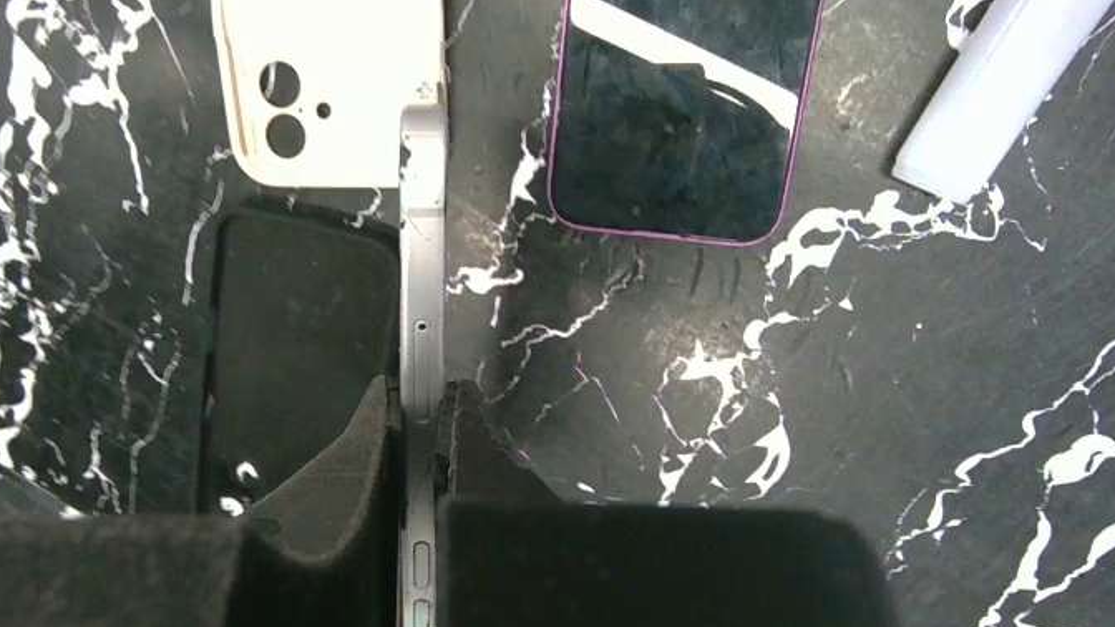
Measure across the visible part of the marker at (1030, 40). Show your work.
Actual size ≈ 2.4 cm
Endpoints: (987, 10), (1066, 65)
Apparent size = √((1066 - 987)² + (65 - 10)²) = 96 px
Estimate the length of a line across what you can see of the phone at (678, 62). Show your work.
Actual size ≈ 7.0 cm
Endpoints: (561, 50), (806, 77)
Apparent size = √((806 - 561)² + (77 - 50)²) = 246 px
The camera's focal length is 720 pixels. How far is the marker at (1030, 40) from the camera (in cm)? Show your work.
Depth = focal length · actual size / apparent size = 720 · 2.4 / 96 = 18.0 cm
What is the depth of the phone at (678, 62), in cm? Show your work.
Depth = focal length · actual size / apparent size = 720 · 7.0 / 246 = 20.5 cm
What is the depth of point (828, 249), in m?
0.220
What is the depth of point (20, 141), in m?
0.284
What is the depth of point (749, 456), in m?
0.246
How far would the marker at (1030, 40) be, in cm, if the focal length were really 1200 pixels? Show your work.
Depth = focal length · actual size / apparent size = 1200 · 2.4 / 96 = 30.0 cm
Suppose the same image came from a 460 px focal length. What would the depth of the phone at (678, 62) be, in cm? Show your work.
Depth = focal length · actual size / apparent size = 460 · 7.0 / 246 = 13.1 cm
